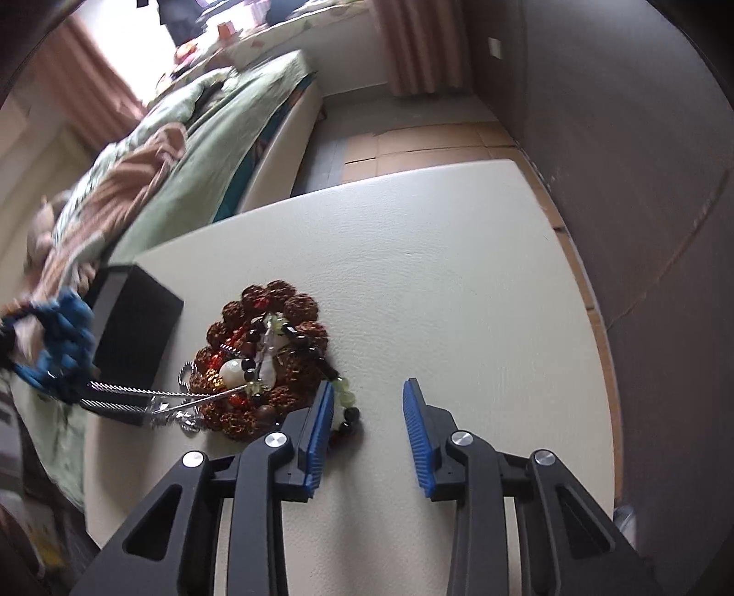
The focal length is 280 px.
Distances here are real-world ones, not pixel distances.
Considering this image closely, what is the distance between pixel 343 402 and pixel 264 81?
3.379 feet

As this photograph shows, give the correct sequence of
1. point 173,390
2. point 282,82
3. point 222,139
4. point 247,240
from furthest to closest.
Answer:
point 282,82, point 222,139, point 247,240, point 173,390

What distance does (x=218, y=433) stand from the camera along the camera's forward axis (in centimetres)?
14.4

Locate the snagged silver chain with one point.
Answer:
(152, 393)

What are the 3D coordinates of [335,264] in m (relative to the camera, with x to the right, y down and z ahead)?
(-0.020, -0.031, 0.177)

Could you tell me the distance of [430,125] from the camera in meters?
1.022

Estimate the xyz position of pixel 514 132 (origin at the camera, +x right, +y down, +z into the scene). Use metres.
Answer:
(0.580, -0.712, 0.830)

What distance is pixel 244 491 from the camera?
0.179ft

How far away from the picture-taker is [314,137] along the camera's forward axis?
1.191 metres

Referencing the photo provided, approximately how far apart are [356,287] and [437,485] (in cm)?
12.0

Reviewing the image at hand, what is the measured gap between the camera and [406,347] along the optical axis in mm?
140

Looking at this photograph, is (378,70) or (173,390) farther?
(378,70)

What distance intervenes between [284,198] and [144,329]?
712 mm

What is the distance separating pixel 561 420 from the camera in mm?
100

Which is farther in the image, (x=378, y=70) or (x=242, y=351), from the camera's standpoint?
(x=378, y=70)

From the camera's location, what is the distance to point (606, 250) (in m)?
0.461

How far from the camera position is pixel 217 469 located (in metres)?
0.066

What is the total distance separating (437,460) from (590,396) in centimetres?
8.9
